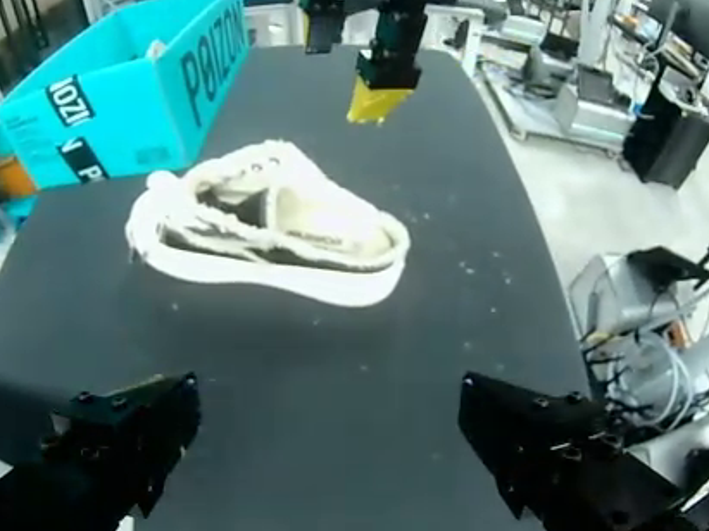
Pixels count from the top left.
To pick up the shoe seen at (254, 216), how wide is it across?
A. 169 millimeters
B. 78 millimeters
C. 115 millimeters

C

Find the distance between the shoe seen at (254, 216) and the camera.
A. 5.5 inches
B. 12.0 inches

B

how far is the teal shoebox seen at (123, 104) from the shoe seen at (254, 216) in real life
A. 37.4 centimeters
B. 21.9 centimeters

B

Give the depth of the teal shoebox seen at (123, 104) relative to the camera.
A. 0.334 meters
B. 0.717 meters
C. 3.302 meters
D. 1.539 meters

A

